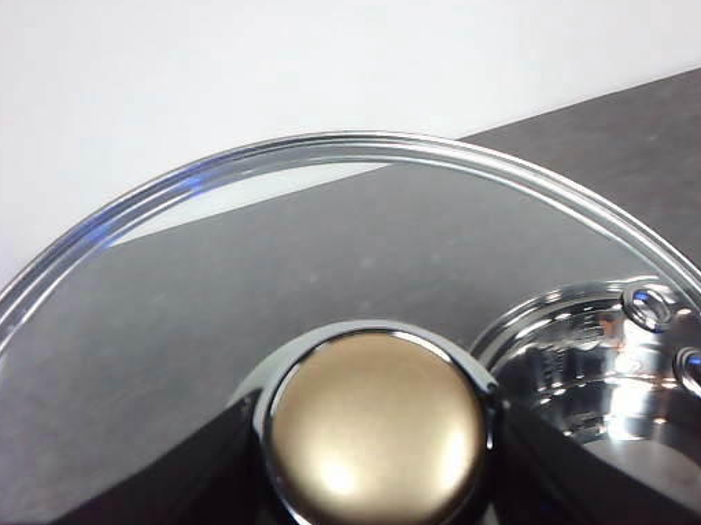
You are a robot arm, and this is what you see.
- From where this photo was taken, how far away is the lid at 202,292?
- 29.7 in.
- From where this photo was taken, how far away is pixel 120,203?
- 6.5 in.
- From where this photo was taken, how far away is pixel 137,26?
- 28.1 in.
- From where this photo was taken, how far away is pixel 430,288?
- 26.4 in.
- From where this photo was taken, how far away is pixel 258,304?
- 28.1 in.
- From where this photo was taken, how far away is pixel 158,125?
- 30.8 in.
